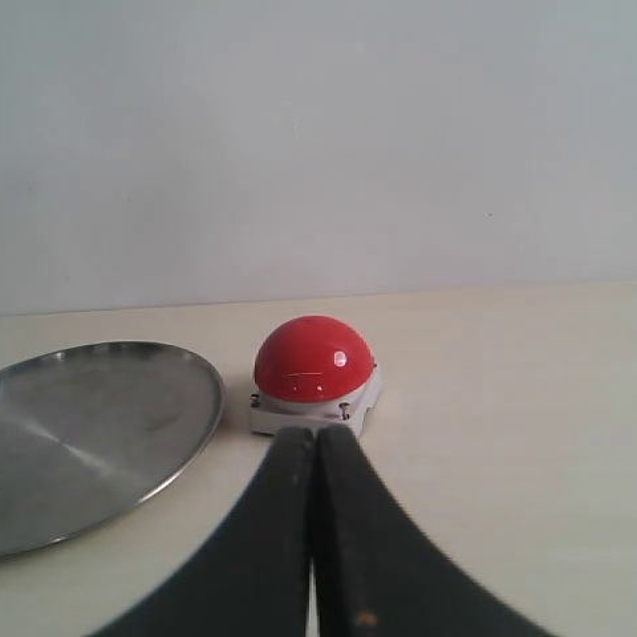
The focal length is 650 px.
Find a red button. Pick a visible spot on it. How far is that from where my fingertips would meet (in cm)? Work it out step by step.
Where the fingertips would meet: pixel (308, 466), depth ≈ 12.0 cm
Red button: pixel (315, 358), depth ≈ 46.5 cm
Forward = object depth − fingertip depth = 46.5 − 12.0 = 34.5 cm
Right of the fingertips ≈ 0.3 cm
Down from the fingertips ≈ 1.6 cm
Distance = √(forward² + right² + down²) = √(34.5² + 0.3² + 1.6²) = 34.5 cm
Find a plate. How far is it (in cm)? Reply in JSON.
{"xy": [52, 445], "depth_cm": 50.7}
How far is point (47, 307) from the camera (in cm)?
76.1
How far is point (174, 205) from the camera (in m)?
0.69
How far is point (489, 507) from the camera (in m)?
0.40
